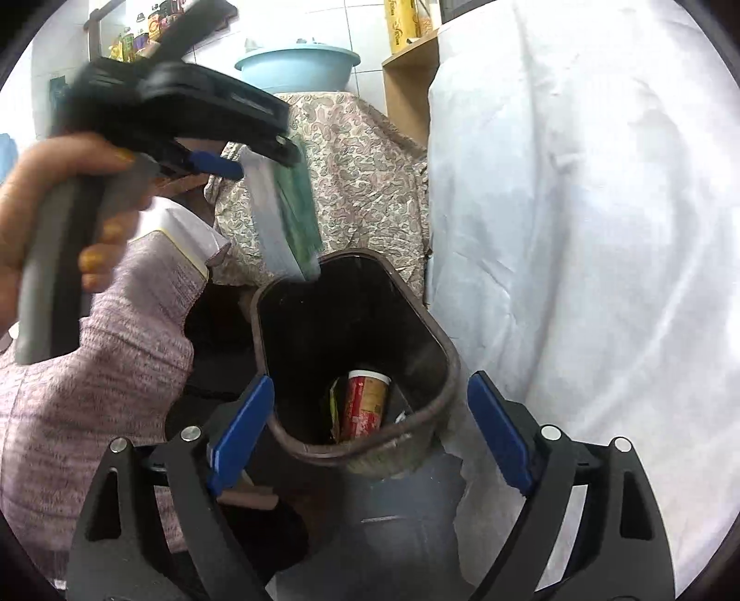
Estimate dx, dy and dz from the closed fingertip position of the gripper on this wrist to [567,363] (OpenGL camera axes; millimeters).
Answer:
(135, -8, -31)

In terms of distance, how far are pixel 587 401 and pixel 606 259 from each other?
90mm

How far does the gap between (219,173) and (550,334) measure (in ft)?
0.969

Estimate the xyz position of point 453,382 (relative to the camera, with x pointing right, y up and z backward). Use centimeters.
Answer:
(8.0, -8.1, -26.0)

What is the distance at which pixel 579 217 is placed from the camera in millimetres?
141

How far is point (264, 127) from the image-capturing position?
5.04 inches

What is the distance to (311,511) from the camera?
0.562m

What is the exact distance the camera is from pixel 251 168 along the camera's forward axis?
0.649 feet

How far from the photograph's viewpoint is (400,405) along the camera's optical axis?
54.6cm

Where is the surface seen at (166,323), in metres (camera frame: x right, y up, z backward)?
(-0.202, -0.024, -0.227)

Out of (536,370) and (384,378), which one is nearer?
(536,370)

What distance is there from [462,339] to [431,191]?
0.240 metres

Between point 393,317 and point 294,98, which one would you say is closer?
point 393,317

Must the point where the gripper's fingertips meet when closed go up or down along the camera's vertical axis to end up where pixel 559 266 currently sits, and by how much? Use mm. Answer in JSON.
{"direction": "up", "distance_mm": 61}

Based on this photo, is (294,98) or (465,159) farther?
(294,98)

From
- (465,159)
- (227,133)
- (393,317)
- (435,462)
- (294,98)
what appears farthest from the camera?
(435,462)

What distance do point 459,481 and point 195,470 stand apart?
2.363 ft

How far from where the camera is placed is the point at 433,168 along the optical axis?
40.1cm

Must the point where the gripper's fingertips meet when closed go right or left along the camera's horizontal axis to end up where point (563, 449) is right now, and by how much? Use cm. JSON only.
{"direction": "right", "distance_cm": 5.3}

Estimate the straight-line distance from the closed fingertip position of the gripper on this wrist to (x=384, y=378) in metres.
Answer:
0.435

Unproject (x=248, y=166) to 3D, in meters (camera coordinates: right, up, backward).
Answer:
(-0.101, 0.108, -0.199)

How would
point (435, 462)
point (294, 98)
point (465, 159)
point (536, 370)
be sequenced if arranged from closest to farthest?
point (536, 370)
point (465, 159)
point (294, 98)
point (435, 462)

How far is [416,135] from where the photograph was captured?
3.179 feet

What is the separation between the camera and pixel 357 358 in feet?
1.983

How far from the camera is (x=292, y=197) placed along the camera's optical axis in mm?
211

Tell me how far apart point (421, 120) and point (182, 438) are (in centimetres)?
116.2

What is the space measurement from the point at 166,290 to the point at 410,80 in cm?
105.5
